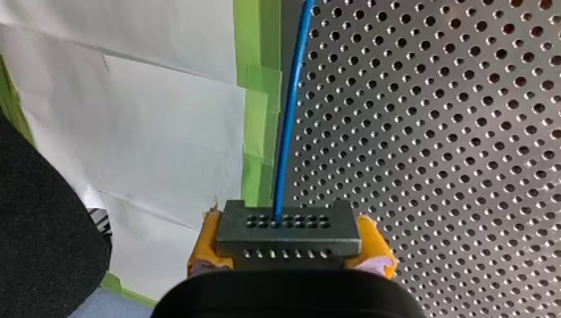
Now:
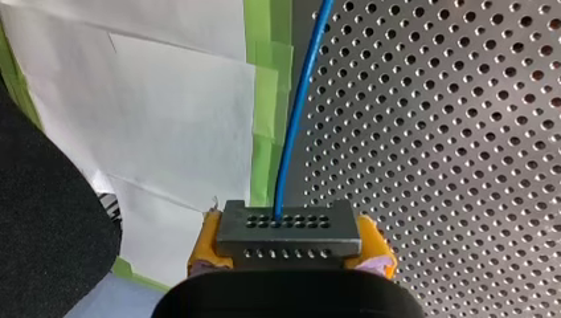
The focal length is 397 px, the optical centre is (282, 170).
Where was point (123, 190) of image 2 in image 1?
[114, 206]
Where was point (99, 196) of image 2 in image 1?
[90, 211]
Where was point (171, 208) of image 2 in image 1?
[161, 224]
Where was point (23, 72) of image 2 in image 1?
[16, 88]
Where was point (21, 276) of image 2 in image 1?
[11, 292]
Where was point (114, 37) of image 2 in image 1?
[108, 59]
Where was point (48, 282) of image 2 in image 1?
[37, 298]
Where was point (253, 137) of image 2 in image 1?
[243, 156]
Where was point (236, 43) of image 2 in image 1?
[227, 67]
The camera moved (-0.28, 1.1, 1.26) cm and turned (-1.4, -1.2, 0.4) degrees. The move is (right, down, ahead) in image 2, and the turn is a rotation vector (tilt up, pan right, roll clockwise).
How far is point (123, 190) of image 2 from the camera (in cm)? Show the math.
Match in image 1: (114, 206)
Lens distortion: small
Without the rotation = (114, 206) rotated by (1.4, 1.2, -0.4) degrees = (124, 197)
Shift in y = 197 - 190 = 7 px, too small to triangulate
Depth by eye ≈ 66.1 cm
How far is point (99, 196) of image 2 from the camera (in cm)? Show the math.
Match in image 1: (90, 211)
Lens distortion: small
Without the rotation = (90, 211) rotated by (1.4, 1.2, -0.4) degrees = (101, 202)
Shift in y = 202 - 196 = 6 px, too small to triangulate
Depth by eye ≈ 68.0 cm
